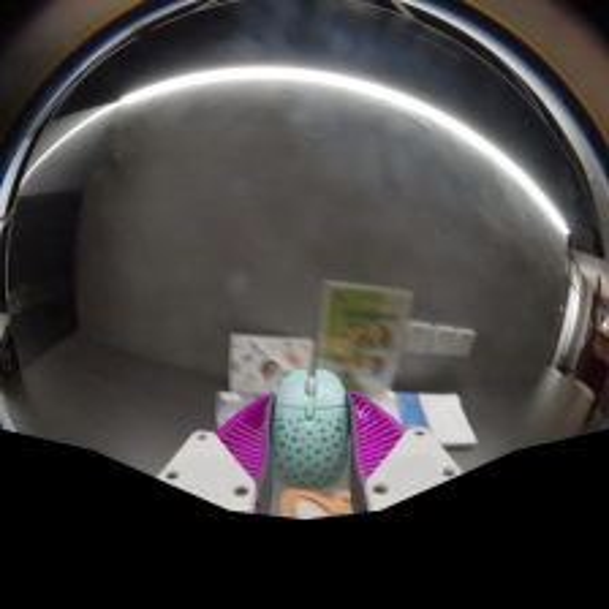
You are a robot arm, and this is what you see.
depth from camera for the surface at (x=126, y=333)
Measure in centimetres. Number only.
60.5
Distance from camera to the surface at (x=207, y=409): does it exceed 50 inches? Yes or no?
No.
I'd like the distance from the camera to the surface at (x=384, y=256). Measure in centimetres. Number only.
60.0
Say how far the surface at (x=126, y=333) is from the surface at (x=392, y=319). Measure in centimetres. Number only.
79.7
